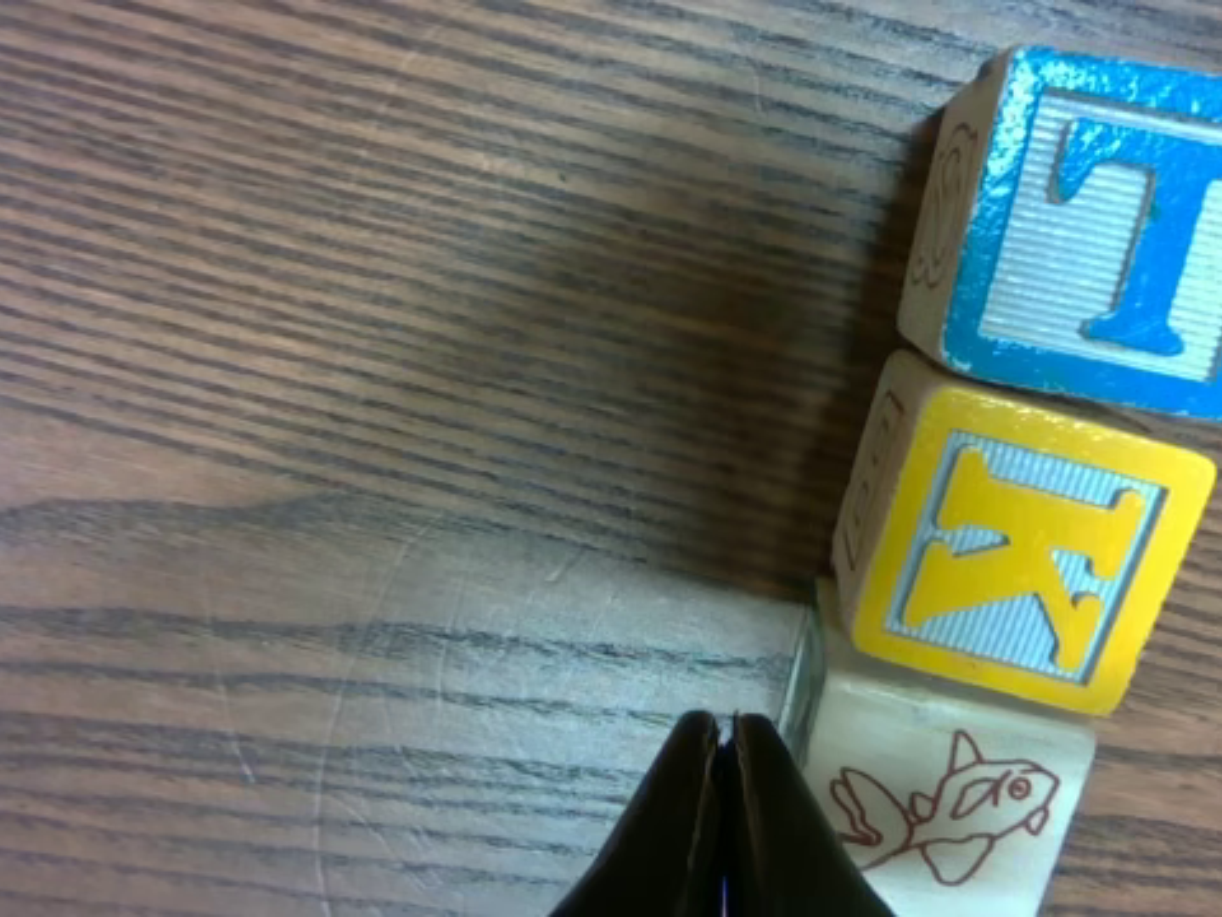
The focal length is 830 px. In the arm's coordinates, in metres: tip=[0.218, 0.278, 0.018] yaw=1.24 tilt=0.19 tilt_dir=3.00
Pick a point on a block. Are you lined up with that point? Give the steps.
Block: pixel (1126, 179)
Spot straight below the gripper: (727, 650)
Error right in the picture ≈ 0.035 m
Error up in the picture ≈ 0.063 m
Picture right, in the arm's axes = (cos(yaw), sin(yaw)) = (cos(1.24), sin(1.24)) = (0.325, 0.946)
Picture up, in the arm's axes = (-sin(yaw), cos(yaw)) = (-0.946, 0.325)
Move = error right · picture right + error up · picture up = 0.035 · (0.325, 0.946) + 0.063 · (-0.946, 0.325) = (-0.048, 0.054) m
Goal = tip + move = (0.218, 0.278) + (-0.048, 0.054) = (0.170, 0.332) m
Length of the move = √((-0.048)² + 0.054²) = 0.072 m
Lined up (within 0.02 m)? 0.072 ≥ 0.02, so no
